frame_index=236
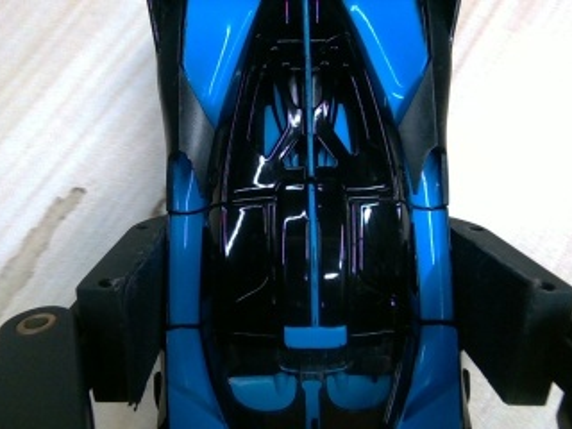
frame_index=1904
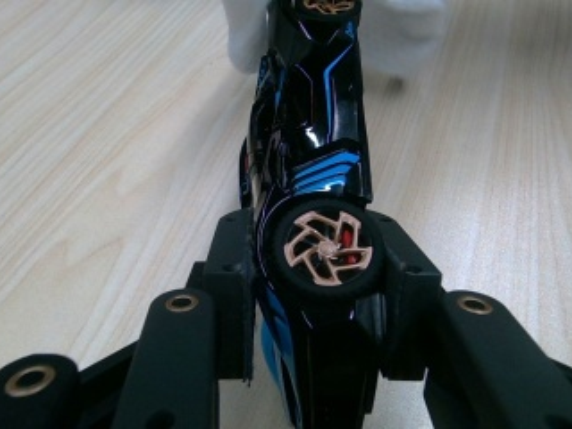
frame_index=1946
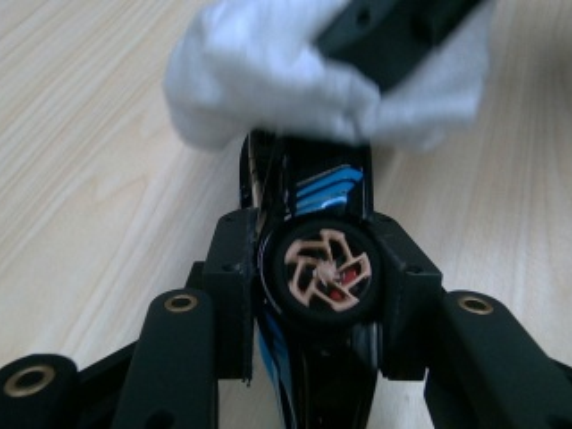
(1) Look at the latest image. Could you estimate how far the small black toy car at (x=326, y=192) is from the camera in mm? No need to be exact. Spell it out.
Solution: eighty millimetres
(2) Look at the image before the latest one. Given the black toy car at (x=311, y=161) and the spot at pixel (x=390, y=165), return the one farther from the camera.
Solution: the spot at pixel (x=390, y=165)
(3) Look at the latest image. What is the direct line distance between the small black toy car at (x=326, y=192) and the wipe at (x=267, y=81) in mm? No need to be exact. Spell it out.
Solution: twenty-six millimetres
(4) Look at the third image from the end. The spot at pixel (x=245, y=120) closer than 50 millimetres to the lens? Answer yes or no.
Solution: no
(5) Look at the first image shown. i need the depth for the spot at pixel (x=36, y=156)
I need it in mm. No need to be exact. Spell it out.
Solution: one hundred ten millimetres
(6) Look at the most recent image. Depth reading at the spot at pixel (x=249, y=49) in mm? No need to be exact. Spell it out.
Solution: sixty-four millimetres
